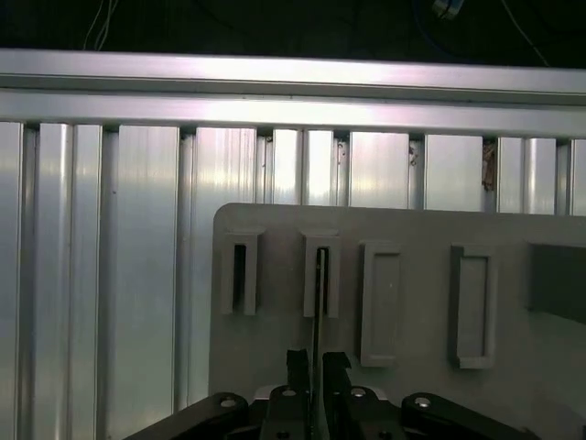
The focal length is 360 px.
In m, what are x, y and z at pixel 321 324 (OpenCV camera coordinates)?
(0.014, 0.045, 0.163)

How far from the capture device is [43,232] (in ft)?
0.607

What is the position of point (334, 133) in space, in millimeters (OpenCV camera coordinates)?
(23, -48, 191)

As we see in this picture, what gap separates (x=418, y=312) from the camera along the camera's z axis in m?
0.181

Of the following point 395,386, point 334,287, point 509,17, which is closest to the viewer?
point 334,287

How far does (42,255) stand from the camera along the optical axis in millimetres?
185

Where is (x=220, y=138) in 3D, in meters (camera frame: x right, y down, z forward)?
(-0.037, -0.045, 0.187)

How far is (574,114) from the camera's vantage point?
0.192 m

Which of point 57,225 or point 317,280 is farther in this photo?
point 57,225

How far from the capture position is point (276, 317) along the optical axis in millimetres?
180

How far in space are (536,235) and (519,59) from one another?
1096 mm

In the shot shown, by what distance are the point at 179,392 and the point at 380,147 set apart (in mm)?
165

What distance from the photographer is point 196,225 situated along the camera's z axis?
0.187 metres

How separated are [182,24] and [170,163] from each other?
987mm

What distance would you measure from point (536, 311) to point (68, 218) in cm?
24.5

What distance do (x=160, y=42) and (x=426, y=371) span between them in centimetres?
108.0

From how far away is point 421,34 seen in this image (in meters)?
1.007

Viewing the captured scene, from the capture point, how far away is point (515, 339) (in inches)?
7.21

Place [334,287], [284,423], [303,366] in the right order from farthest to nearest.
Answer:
[334,287] > [303,366] > [284,423]

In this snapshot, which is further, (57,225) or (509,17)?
(509,17)

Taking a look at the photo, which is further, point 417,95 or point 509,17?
point 509,17

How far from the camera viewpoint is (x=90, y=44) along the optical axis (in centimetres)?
99.2
